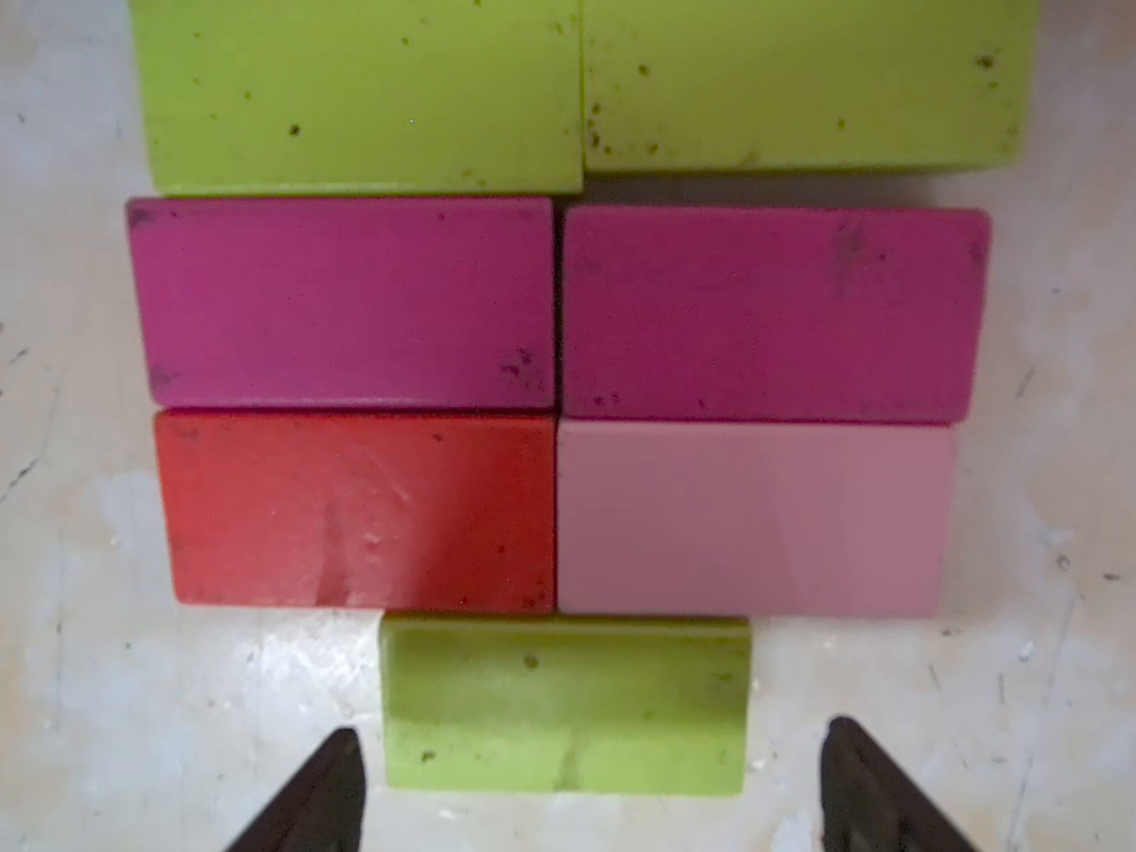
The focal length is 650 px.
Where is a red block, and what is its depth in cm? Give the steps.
Pixel: (392, 513)
Opposite edges: (165, 508), (554, 515)
Span in pixels = √((554 − 165)² + (515 − 508)²) = 389 px
True span ≈ 6.0 cm
Distance from the camera = focal length × true span / span in pixels = 650 × 6.0 / 389 = 10.0 cm
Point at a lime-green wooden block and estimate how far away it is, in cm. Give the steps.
Pixel: (340, 66)
Opposite edges: (139, 71), (579, 65)
Span in pixels = √((579 − 139)² + (71 − 65)²) = 440 px
True span ≈ 5.9 cm
Distance from the camera = focal length × true span / span in pixels = 650 × 5.9 / 440 = 8.7 cm
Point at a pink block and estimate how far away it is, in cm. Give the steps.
Pixel: (302, 300)
Opposite edges: (139, 303), (552, 303)
Span in pixels = 552 − 139 = 413 px
True span ≈ 6.0 cm
Distance from the camera = focal length × true span / span in pixels = 650 × 6.0 / 413 = 9.4 cm
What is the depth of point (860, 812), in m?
0.089
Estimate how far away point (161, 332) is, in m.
0.094
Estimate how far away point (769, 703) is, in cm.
12.2
